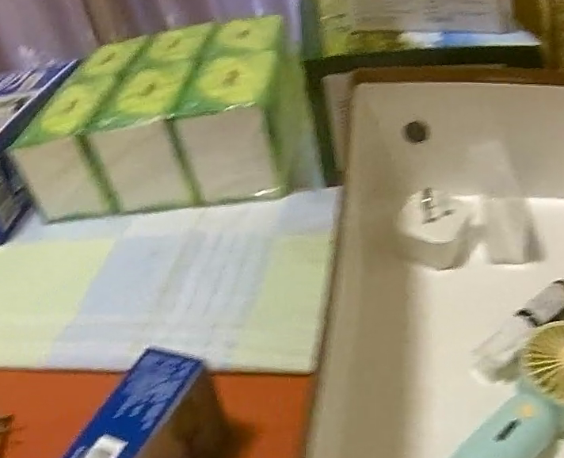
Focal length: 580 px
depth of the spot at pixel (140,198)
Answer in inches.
Maybe 21.5 inches.
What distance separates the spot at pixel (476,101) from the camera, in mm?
I'd say 442 millimeters.
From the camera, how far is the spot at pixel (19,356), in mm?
420 millimeters from the camera.
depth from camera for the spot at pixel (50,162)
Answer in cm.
52.7 centimeters or so.
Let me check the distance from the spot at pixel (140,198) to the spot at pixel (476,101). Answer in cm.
Around 31.1 centimeters, point to point.
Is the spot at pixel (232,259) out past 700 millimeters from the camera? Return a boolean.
false
